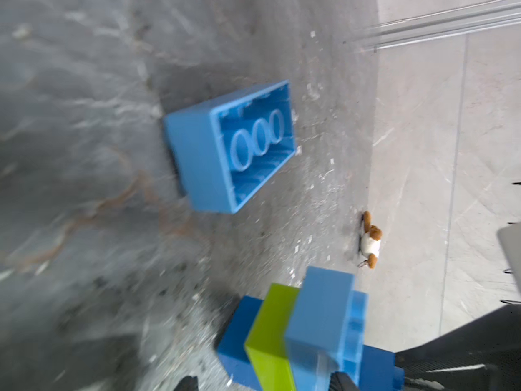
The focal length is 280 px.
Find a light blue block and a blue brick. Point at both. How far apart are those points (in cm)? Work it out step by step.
Light blue block: pixel (328, 320), depth ≈ 10.9 cm
Blue brick: pixel (213, 156), depth ≈ 8.8 cm
Difference across the image ≈ 6.8 cm
Depth difference = 10.9 - 8.8 = 2.1 cm
Total distance = sqrt(difference across the image^2 + depth difference^2) = sqrt(6.8^2 + 2.1^2) = 7.1 cm
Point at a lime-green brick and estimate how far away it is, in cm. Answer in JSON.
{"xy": [266, 349], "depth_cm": 11.7}
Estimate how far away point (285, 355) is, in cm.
11.5
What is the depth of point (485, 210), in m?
0.61
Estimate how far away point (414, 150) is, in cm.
67.0
